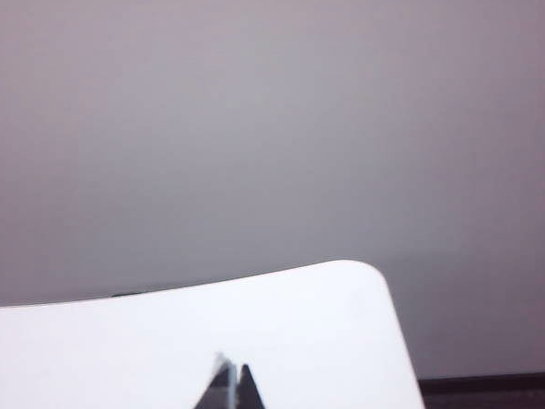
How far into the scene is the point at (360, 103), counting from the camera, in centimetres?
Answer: 71.5 centimetres
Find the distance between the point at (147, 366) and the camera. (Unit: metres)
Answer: 0.410 metres
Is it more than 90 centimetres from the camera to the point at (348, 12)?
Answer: no
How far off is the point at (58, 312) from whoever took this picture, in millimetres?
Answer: 504 millimetres
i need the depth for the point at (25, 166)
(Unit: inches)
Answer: 32.1 inches
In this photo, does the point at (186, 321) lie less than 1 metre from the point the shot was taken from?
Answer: yes
